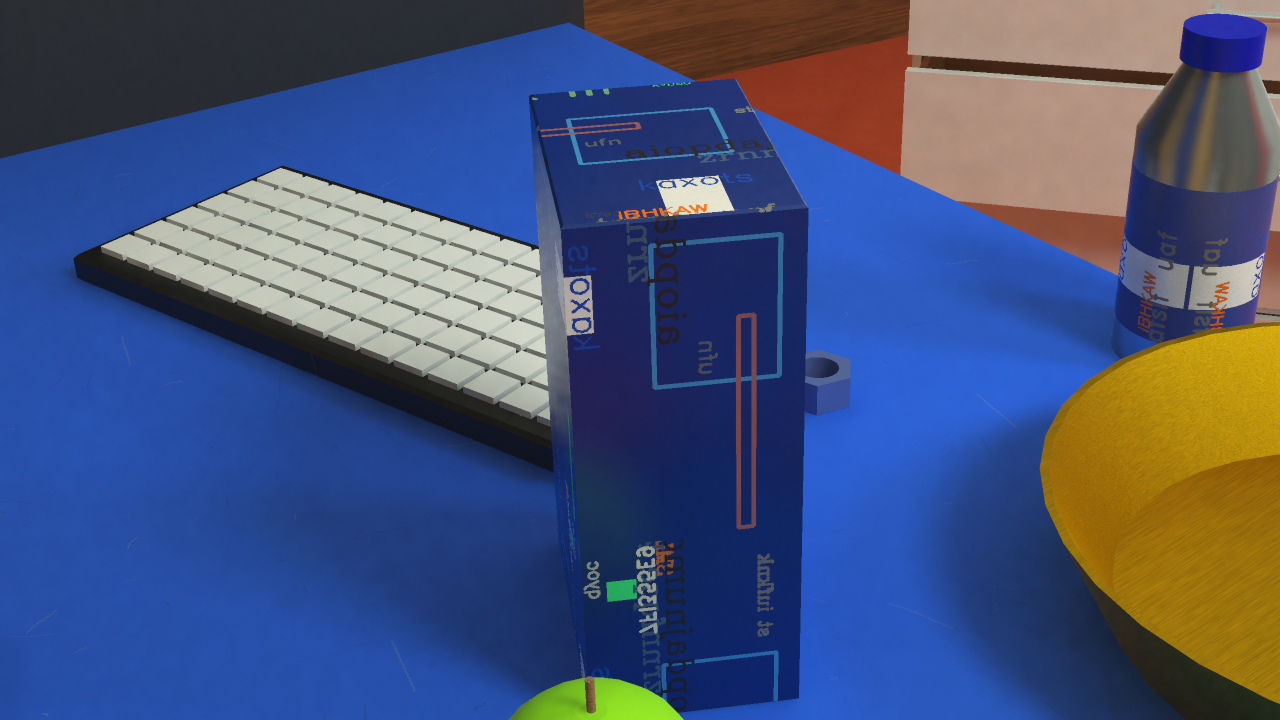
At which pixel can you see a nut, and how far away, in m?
(826, 382), 0.661 m

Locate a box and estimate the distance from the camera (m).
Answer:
(675, 386), 0.459 m

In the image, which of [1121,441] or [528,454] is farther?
[528,454]

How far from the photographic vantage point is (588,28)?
3181 millimetres

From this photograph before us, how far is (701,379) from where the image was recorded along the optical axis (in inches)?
18.07

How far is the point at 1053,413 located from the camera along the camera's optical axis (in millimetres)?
661

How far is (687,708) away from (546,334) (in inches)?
4.99

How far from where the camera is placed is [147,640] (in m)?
0.555

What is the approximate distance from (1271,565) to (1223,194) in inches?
5.97

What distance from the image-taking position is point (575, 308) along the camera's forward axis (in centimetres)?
44.3

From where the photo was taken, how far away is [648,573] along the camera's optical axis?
1.601 ft

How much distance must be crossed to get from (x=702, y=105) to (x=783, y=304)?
0.082m

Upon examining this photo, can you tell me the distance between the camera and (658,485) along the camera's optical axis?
1.554ft

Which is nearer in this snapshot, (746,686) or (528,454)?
(746,686)

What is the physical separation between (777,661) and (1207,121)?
0.912 ft

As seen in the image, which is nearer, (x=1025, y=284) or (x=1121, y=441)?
(x=1121, y=441)

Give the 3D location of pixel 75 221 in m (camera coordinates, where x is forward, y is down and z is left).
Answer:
(0.851, -0.070, 0.284)

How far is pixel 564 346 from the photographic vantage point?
461 millimetres

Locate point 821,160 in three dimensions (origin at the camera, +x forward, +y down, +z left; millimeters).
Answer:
(890, -105, -96)
